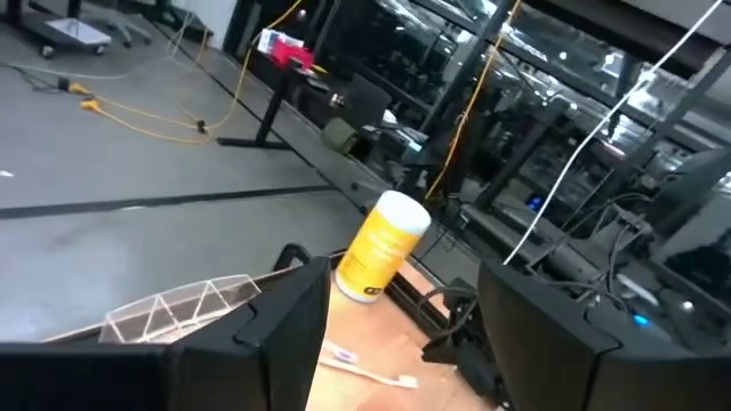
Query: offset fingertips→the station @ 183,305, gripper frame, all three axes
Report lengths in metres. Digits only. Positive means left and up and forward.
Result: (0.25, -0.22, 0.30)
